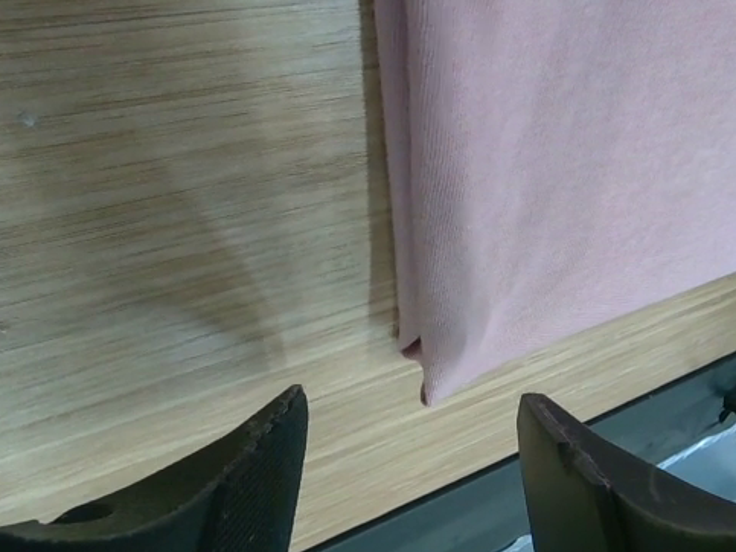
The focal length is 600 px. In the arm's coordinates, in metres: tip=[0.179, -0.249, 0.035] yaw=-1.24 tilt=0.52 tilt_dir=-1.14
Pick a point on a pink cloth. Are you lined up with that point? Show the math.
Pink cloth: at (613, 128)
Spot straight below the gripper: (370, 332)
Offset right in the image ≈ 0.067 m
Offset up in the image ≈ 0.046 m
Image right, in the arm's axes = (cos(yaw), sin(yaw)) = (cos(-1.24), sin(-1.24)) = (0.325, -0.946)
Image up, in the arm's axes = (-sin(yaw), cos(yaw)) = (0.946, 0.325)
Move = offset right · image right + offset up · image up = 0.067 · (0.325, -0.946) + 0.046 · (0.946, 0.325) = (0.065, -0.048) m
Goal = tip + move = (0.179, -0.249) + (0.065, -0.048) = (0.244, -0.297) m
Distance to move = √(0.065² + (-0.048)²) = 0.081 m
Lined up (within 0.02 m)? 0.081 ≥ 0.02, so no
